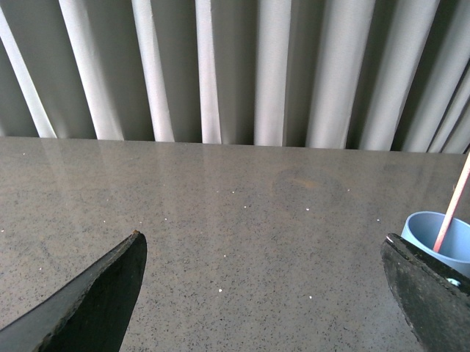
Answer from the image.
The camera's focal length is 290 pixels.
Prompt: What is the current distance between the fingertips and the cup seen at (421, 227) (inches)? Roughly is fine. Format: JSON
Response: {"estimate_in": 13}

